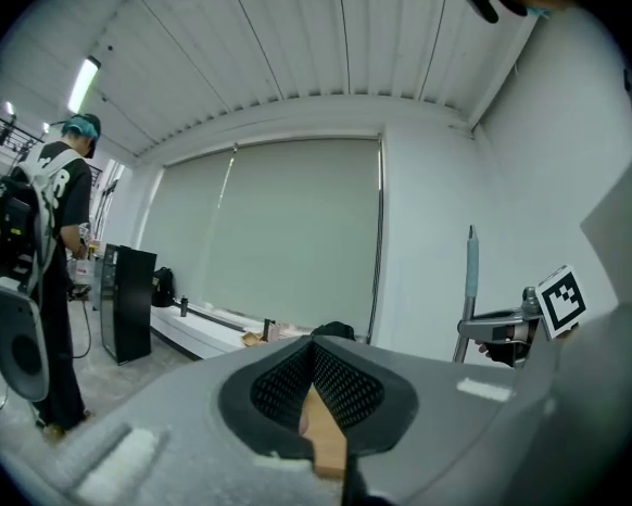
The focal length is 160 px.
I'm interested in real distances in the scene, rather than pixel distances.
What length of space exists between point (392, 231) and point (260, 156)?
1.598 m

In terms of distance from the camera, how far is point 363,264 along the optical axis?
52.14 inches

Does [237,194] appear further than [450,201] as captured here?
Yes

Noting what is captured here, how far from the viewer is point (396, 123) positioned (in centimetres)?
125.2

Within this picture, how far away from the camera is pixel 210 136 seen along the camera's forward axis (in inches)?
64.14

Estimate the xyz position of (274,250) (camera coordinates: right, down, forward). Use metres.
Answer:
(-0.377, -0.026, 1.450)

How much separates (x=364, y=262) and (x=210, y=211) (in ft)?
5.721

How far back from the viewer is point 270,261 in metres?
1.439

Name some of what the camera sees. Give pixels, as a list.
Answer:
- broom handle (471, 298)

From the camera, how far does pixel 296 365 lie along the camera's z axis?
3.40 inches

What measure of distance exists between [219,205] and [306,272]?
1248 millimetres

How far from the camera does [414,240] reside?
42.32 inches

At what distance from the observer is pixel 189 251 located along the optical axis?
1.641 metres

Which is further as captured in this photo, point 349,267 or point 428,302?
point 349,267

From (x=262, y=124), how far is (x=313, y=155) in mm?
710

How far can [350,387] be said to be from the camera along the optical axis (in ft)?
0.229

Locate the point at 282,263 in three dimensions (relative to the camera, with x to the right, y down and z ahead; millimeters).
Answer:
(-291, 90, 1419)

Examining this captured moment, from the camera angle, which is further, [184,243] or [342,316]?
[184,243]
